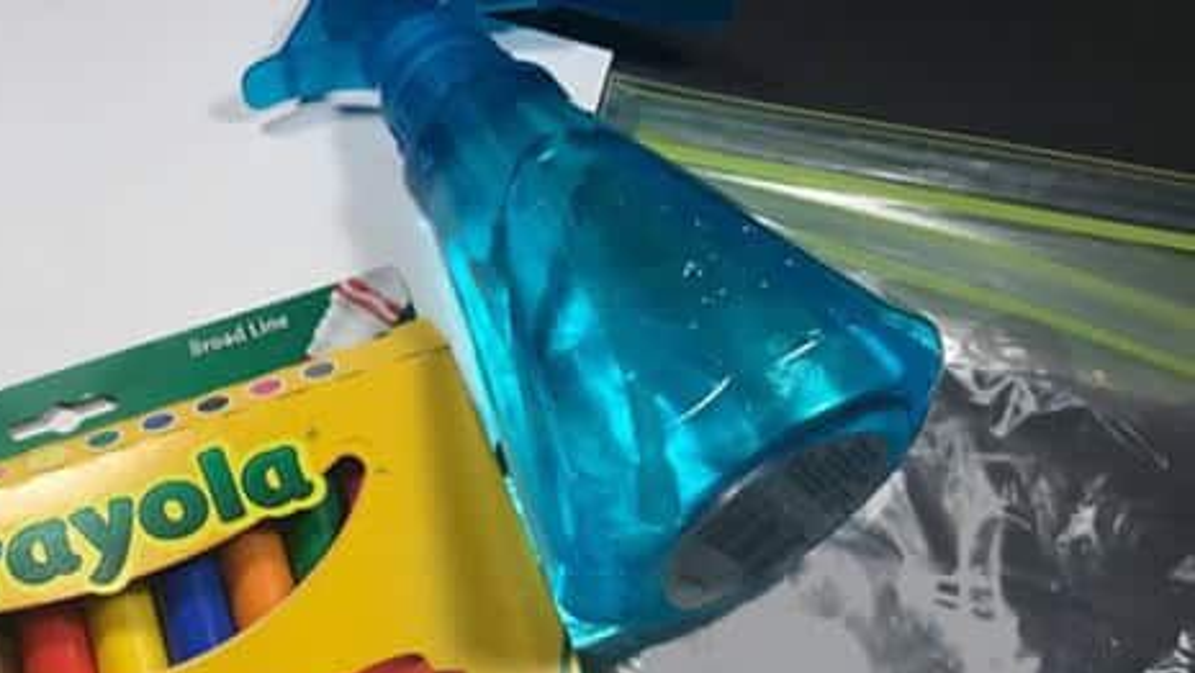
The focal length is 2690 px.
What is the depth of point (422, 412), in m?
0.479
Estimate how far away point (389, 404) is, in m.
0.478
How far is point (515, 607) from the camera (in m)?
0.483
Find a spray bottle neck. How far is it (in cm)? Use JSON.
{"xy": [443, 73], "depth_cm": 51.0}
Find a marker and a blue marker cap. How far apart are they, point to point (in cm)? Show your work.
Marker: pixel (314, 527), depth ≈ 48.3 cm
Blue marker cap: pixel (194, 607), depth ≈ 48.3 cm
Gap across the image ≈ 2.6 cm
Depth gap = 48.3 − 48.3 = 0.0 cm
Straight-line distance = √(gap across the image² + depth gap²) = √(2.6² + 0.0²) = 2.6 cm
